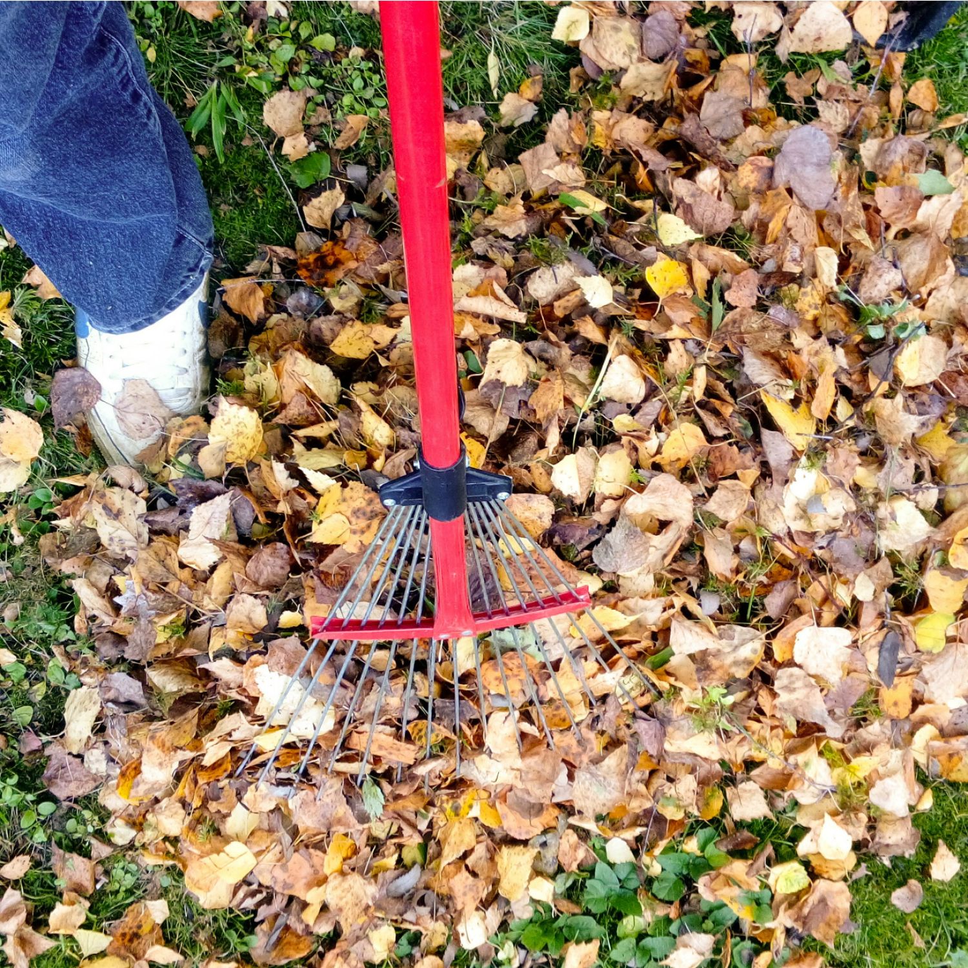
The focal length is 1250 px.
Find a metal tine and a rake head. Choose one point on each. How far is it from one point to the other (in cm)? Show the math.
Metal tine: pixel (373, 648), depth ≈ 108.1 cm
Rake head: pixel (431, 652), depth ≈ 105.5 cm
Difference across the image ≈ 5.1 cm
Depth difference = 108.1 - 105.5 = 2.6 cm
Straight-line distance = √(difference across the image² + depth difference²) = √(5.1² + 2.6²) = 5.7 cm
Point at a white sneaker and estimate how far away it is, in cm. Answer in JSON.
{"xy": [146, 377], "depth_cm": 115.6}
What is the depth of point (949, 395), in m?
1.142
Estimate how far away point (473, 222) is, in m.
1.184
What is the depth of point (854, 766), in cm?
114.2
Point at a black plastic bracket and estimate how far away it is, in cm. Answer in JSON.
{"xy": [445, 489], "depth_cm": 96.3}
